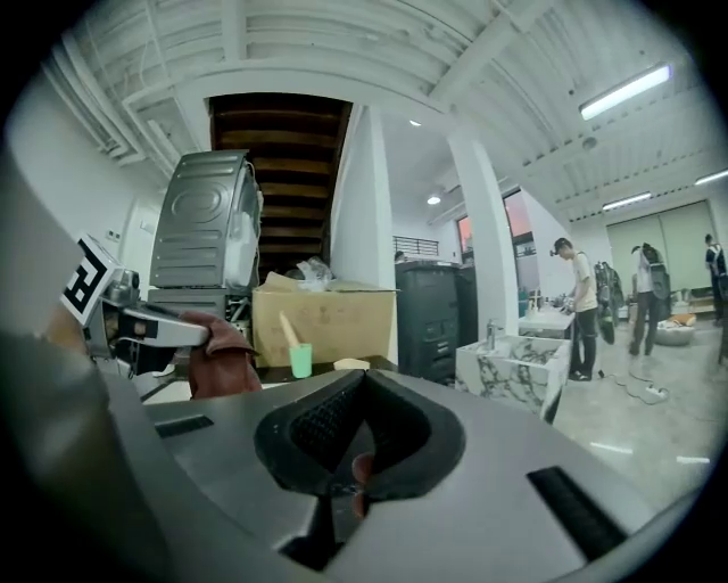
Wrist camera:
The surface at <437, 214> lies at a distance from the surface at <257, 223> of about 699.4 cm.
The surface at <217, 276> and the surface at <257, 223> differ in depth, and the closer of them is the surface at <217, 276>.
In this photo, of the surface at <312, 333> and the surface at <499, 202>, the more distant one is the surface at <499, 202>.
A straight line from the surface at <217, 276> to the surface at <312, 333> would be 59.2 cm long.
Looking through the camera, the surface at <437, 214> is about 650.5 cm away.
